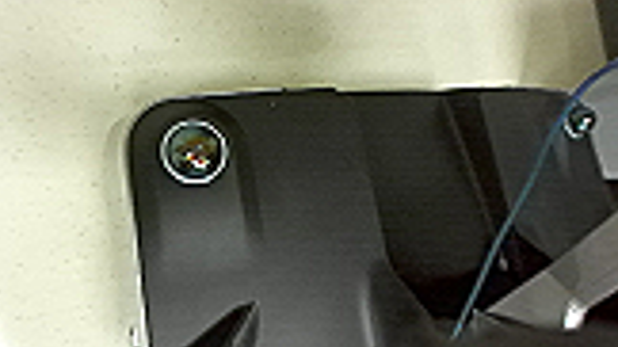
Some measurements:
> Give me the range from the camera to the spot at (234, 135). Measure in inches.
Roughly 12.4 in from the viewpoint.
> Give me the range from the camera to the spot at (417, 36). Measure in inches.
Roughly 31.3 in from the viewpoint.
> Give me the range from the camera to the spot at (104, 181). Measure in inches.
Roughly 20.5 in from the viewpoint.
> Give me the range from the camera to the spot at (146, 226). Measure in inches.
Roughly 10.9 in from the viewpoint.
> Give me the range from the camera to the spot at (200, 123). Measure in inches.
Roughly 11.6 in from the viewpoint.
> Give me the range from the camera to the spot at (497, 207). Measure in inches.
Roughly 17.3 in from the viewpoint.
